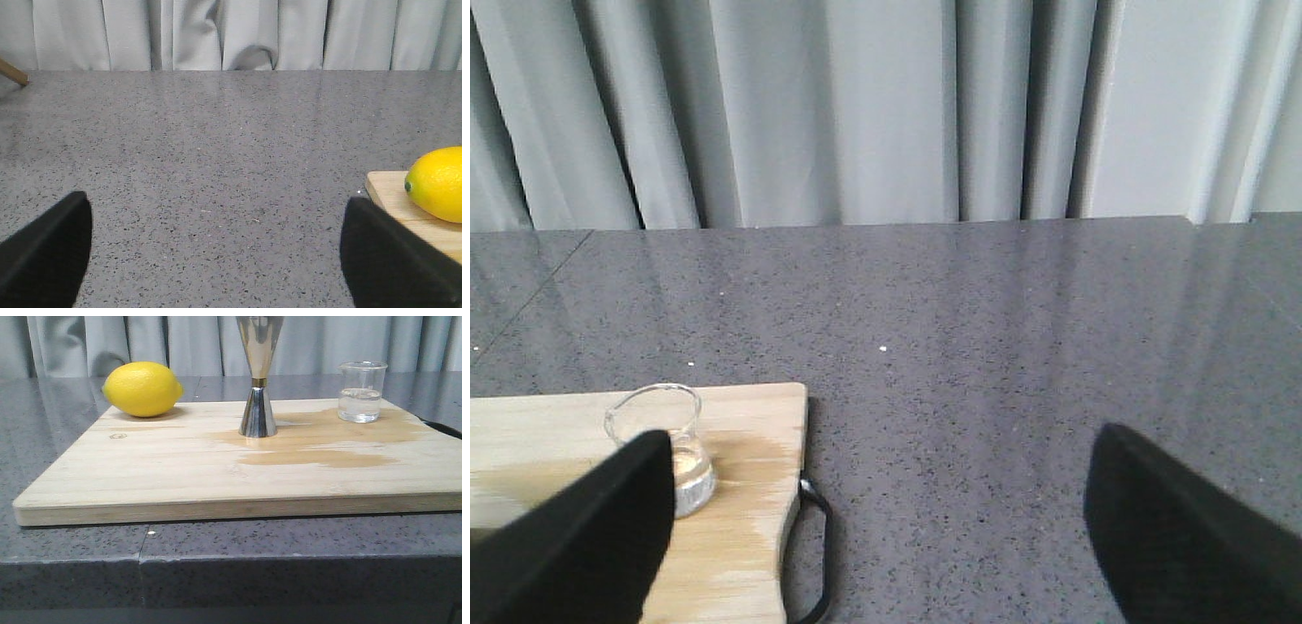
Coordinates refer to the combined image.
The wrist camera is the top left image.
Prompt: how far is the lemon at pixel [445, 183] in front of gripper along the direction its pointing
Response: 19.3 centimetres

